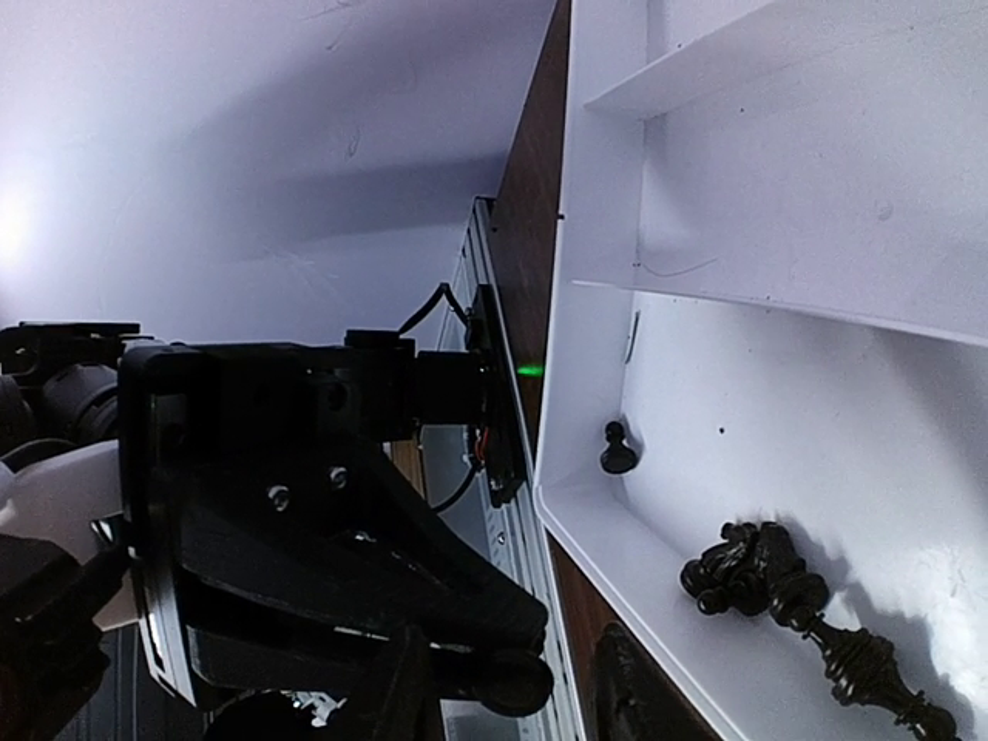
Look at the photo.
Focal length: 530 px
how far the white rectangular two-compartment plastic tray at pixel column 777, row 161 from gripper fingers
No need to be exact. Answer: 16 cm
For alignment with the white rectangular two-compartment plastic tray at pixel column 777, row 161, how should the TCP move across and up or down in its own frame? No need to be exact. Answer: right by 9 cm, then up by 9 cm
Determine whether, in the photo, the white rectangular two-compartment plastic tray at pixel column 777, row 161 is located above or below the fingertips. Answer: above
